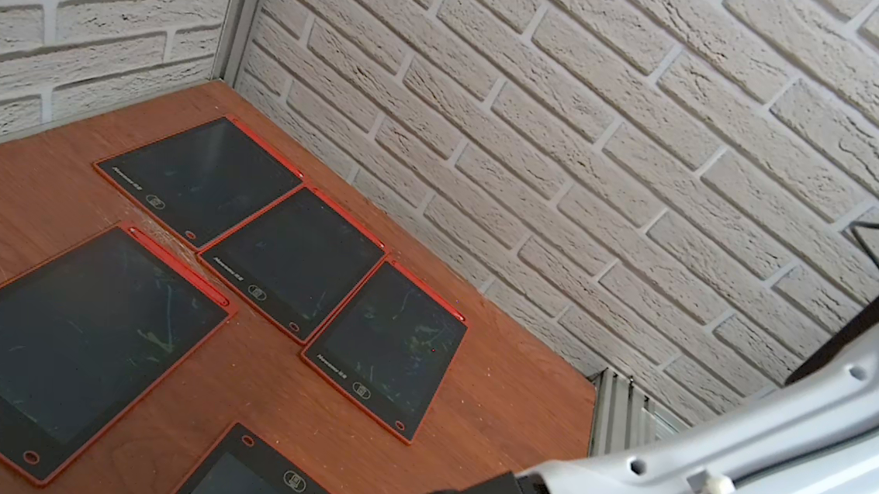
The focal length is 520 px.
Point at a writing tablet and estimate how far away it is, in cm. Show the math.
Pixel: (30, 365)
Opposite edges: (9, 281), (126, 410)
Apparent span = √((126 - 9)² + (410 - 281)²) = 174 px
Real span ≈ 14.4 cm
Distance = focal length × real span / apparent span = 520 × 14.4 / 174 = 43.0 cm
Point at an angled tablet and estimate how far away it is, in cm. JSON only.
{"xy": [205, 175], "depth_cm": 61.9}
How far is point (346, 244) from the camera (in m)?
0.664
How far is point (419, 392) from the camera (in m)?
0.570
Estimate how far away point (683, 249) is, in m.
0.652
